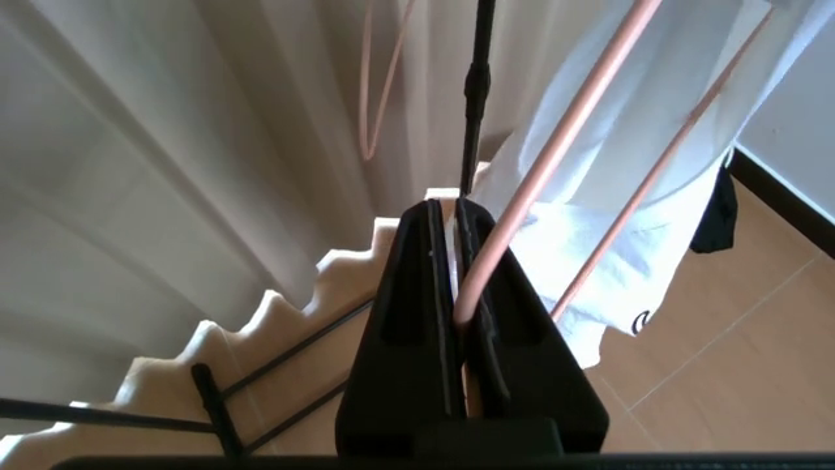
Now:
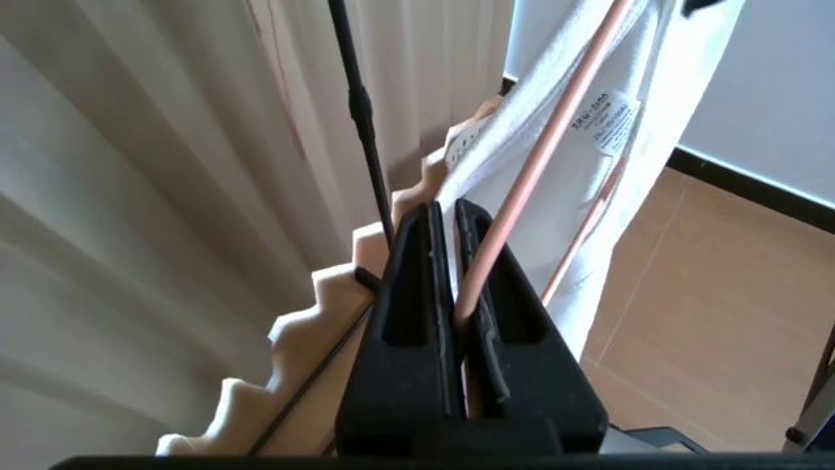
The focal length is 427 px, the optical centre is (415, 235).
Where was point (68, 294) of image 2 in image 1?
[150, 181]
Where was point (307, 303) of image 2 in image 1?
[362, 245]
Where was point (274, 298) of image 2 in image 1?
[332, 232]
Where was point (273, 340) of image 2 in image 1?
[320, 269]
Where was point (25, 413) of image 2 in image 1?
[95, 271]
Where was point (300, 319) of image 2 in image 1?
[351, 258]
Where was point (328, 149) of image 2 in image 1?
[428, 105]
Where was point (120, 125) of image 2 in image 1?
[231, 36]
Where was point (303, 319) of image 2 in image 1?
[354, 259]
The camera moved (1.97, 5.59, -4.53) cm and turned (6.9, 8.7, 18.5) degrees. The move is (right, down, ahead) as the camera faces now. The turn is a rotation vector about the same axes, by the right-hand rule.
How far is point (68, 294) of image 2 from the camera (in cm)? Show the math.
In image 1: (150, 181)
Lens distortion: small
Without the rotation = (150, 181) rotated by (-6.9, -8.7, -18.5) degrees = (54, 337)
Parallax in y = 337 - 294 = 43 px
Pixels from centre = 337 - 235 = 102 px
Depth = (focal length * move down - pixels from centre * move ahead) / parallax = (427 * 5.59 - 102 * (-4.53)) / 43 = (2386.93 - (-462.06)) / 43 = 2848.99 / 43 = 66.3 cm
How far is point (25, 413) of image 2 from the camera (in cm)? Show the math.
In image 1: (95, 271)
Lens distortion: small
Without the rotation = (95, 271) rotated by (-6.9, -8.7, -18.5) degrees = (10, 462)
Parallax in y = 462 - 413 = 49 px
Pixels from centre = 462 - 235 = 227 px
Depth = (focal length * move down - pixels from centre * move ahead) / parallax = (427 * 5.59 - 227 * (-4.53)) / 49 = (2386.93 - (-1028.31)) / 49 = 3415.24 / 49 = 69.7 cm
